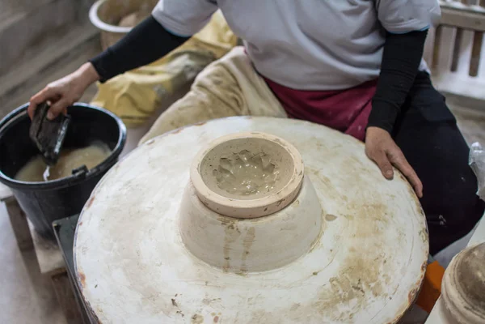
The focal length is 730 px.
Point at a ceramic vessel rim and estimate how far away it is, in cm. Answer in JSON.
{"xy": [247, 202], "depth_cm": 135.0}
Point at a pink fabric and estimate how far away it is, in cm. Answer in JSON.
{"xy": [330, 106], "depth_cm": 175.9}
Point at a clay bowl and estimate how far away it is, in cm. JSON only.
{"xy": [249, 204], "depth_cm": 134.7}
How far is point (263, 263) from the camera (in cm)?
138.6
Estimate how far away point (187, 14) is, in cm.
176.2
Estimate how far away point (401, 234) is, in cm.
144.0
